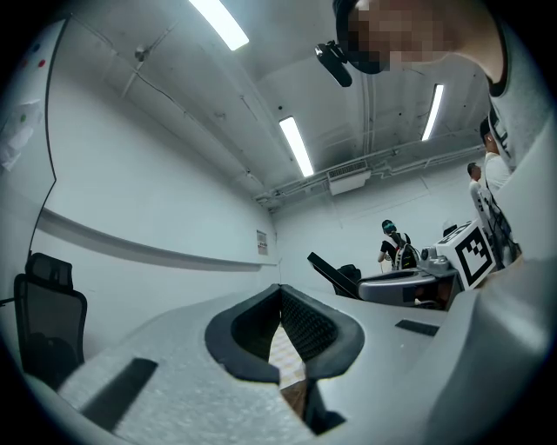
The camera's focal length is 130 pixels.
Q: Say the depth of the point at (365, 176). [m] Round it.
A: 2.6 m
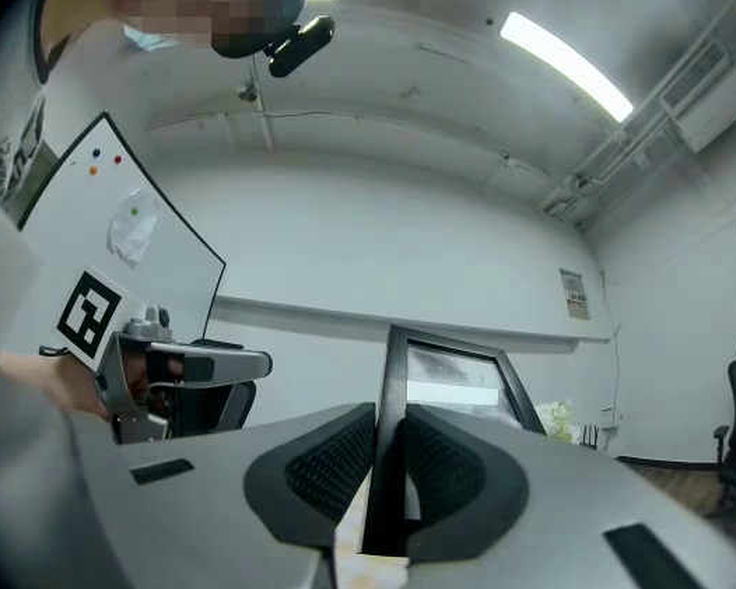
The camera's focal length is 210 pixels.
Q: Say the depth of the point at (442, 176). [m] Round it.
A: 2.0 m
